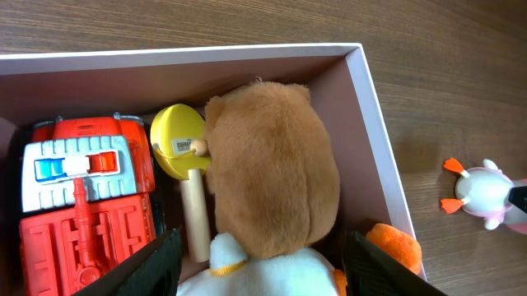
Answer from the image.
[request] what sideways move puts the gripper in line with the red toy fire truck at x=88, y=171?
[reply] Left by 7.3 cm.
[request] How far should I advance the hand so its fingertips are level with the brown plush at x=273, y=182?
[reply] 4.6 cm.
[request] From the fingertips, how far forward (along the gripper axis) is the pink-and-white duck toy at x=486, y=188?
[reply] 16.1 cm.
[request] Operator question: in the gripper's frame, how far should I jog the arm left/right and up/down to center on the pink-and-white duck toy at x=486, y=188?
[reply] Right by 23.4 cm, then down by 8.8 cm.
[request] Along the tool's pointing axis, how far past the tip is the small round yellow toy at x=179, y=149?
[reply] 7.8 cm.
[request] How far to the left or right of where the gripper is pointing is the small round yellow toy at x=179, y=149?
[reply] Left by 5.2 cm.
